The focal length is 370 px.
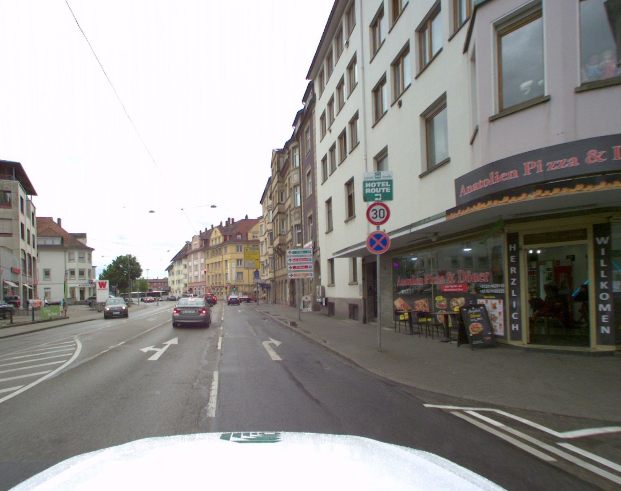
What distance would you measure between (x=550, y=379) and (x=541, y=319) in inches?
303

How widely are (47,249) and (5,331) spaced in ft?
193

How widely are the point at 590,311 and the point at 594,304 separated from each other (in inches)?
6.2

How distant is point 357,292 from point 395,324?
4334 millimetres

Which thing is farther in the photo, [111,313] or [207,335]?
[111,313]

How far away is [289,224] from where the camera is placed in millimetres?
37293

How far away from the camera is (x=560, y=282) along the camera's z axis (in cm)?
1139

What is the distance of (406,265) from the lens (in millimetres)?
15956

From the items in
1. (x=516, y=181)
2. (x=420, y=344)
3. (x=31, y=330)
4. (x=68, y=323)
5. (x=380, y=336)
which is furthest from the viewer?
(x=68, y=323)

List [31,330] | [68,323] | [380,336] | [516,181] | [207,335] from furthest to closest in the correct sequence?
[68,323], [31,330], [207,335], [380,336], [516,181]

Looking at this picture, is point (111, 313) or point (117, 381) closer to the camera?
point (117, 381)

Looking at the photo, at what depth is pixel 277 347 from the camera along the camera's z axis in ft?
34.6

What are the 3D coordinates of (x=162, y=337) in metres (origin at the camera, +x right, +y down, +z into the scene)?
(-5.17, 3.16, 11.98)

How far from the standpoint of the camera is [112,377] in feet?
20.0

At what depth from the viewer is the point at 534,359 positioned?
796 cm

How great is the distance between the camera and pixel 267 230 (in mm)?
50622

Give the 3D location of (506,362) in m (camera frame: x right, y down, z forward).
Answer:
(3.72, 2.29, 7.76)

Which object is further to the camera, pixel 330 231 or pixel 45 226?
pixel 45 226

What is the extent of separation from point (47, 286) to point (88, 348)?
2684 inches

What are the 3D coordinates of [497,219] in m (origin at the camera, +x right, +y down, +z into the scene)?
(3.89, -0.47, 8.93)

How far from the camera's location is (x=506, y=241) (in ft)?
30.6

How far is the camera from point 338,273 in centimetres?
2151

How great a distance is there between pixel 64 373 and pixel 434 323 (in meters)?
9.61
